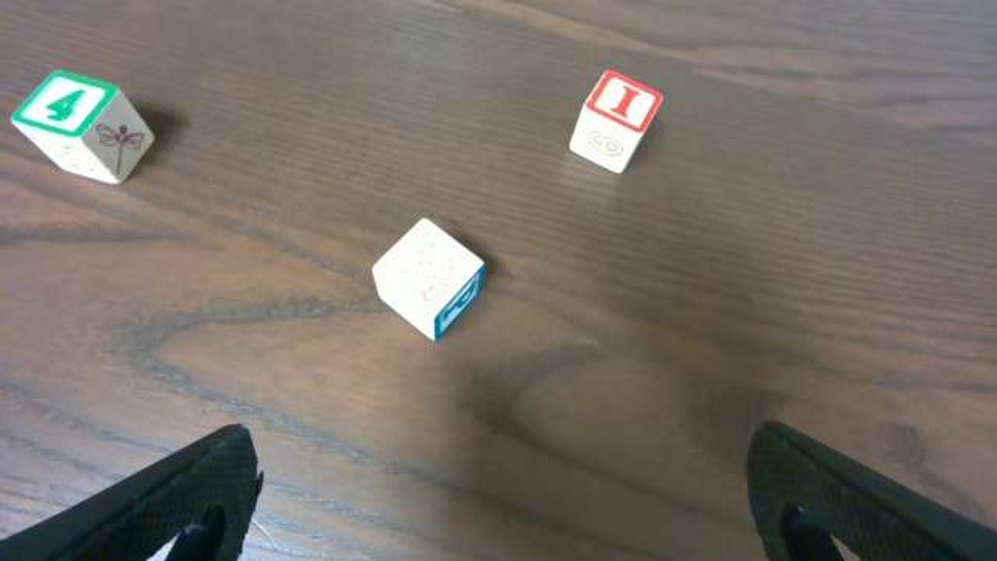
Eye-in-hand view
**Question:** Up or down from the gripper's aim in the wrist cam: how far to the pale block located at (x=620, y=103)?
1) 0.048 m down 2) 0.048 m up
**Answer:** 2) 0.048 m up

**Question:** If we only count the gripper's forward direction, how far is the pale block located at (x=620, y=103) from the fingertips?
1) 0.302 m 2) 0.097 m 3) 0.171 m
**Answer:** 3) 0.171 m

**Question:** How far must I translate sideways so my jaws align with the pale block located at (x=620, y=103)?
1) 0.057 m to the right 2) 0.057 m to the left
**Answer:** 1) 0.057 m to the right

